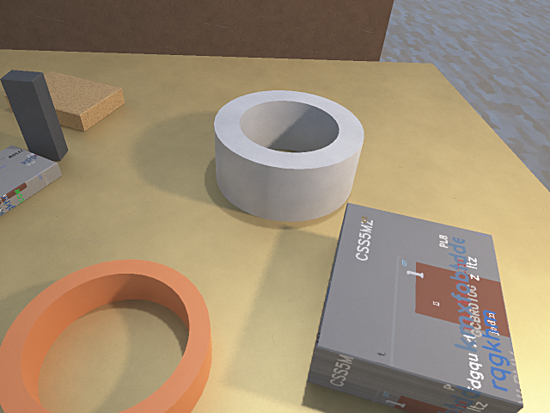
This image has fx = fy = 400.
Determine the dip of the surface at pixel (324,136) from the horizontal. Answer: 90 degrees
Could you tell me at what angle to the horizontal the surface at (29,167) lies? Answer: 0 degrees
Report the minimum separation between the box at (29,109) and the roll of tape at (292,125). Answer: 12.8 cm
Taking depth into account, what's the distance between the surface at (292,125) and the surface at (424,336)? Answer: 21.4 cm
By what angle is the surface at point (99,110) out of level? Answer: 90 degrees
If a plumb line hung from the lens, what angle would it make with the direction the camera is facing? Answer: 48 degrees
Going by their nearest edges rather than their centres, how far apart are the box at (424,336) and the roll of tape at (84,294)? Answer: 5.0 cm
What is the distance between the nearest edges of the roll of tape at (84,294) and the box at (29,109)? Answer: 14.6 cm
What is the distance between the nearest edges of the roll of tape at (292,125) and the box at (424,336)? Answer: 2.5 cm
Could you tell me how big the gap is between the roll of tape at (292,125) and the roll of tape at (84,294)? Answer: 8.5 cm
